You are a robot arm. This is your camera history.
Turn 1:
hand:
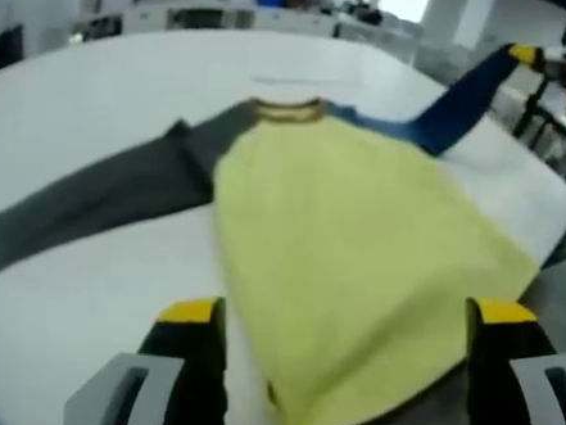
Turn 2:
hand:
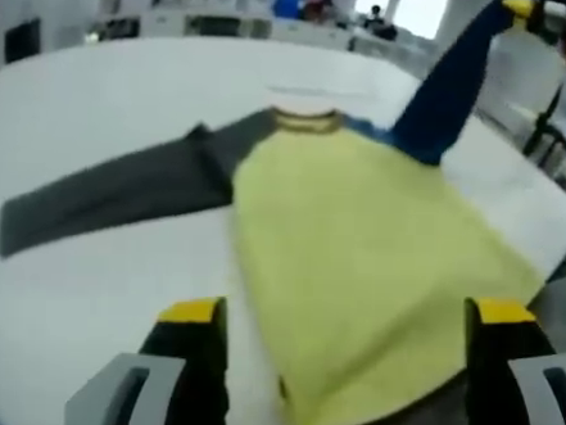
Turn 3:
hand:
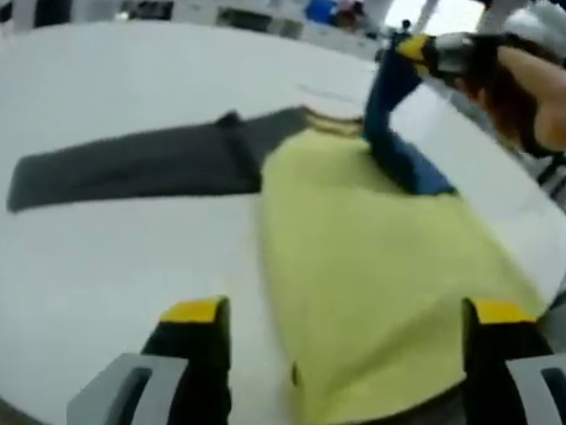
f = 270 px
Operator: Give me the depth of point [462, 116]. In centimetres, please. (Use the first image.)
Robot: 36.8
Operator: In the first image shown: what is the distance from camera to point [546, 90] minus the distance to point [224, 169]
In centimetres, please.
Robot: 26.6
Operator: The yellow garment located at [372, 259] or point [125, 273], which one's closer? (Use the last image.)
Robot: point [125, 273]
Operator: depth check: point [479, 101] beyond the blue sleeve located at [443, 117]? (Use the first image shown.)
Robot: no
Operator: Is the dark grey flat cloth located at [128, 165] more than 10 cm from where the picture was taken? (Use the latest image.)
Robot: yes
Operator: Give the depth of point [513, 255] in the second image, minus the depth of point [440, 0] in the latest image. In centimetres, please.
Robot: -373.0
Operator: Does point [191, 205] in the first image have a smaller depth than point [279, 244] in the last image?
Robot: no
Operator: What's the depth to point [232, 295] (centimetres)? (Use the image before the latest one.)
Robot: 20.8
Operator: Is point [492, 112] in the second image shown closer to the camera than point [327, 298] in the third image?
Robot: no
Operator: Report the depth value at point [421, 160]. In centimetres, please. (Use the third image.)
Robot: 41.4
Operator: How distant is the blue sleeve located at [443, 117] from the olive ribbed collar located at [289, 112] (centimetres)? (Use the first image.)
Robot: 26.7
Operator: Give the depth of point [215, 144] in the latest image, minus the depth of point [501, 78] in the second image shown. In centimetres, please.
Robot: -299.5
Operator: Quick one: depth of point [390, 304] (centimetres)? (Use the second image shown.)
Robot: 20.8
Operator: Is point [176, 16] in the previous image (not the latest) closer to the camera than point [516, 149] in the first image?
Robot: no
